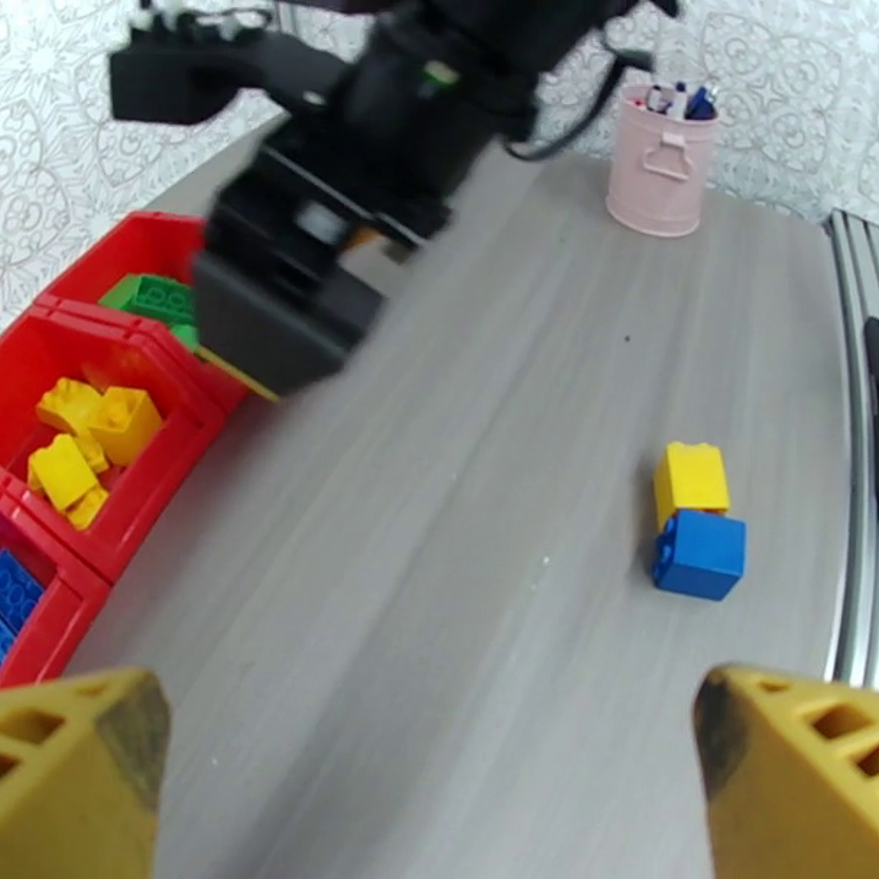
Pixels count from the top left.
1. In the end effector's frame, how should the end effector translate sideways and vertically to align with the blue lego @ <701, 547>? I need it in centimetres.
Move 13.7cm right and 9.1cm down.
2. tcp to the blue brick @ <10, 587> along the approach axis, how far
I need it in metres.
It's 0.148m.
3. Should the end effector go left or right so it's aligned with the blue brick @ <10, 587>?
Left, as far as I can tell.
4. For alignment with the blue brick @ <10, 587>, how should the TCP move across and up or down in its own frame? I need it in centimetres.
Shift 23.9cm left and 13.1cm down.
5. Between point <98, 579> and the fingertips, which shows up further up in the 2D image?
In the 2D image, point <98, 579> appears further up.
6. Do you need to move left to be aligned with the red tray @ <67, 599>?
Yes.
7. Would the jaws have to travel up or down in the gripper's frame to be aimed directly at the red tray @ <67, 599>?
Move the gripper down.
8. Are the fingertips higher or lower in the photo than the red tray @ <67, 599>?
In the photo, the fingertips appear lower than the red tray @ <67, 599>.
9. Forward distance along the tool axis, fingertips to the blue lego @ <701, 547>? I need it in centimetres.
14.9cm ahead.
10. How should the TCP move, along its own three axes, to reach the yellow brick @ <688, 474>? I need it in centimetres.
Go 14.0cm right, 7.4cm down and 18.8cm forward.
